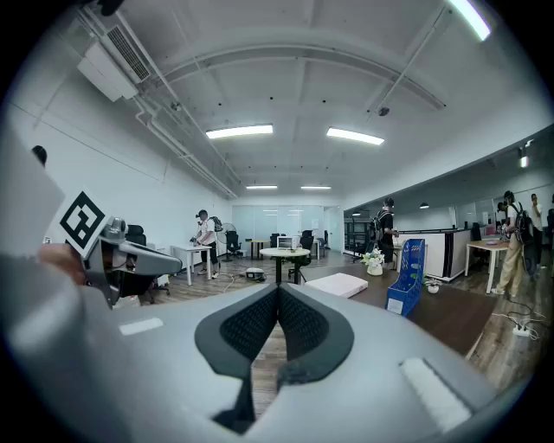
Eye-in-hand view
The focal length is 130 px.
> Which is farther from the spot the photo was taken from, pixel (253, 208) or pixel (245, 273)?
I'd go with pixel (253, 208).
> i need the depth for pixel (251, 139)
That's 3.16 meters.
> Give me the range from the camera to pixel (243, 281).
About 2.56 meters from the camera.
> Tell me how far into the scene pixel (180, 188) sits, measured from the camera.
Approximately 2.78 meters.
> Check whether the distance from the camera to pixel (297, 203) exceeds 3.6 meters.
yes
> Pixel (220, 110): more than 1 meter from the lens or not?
yes
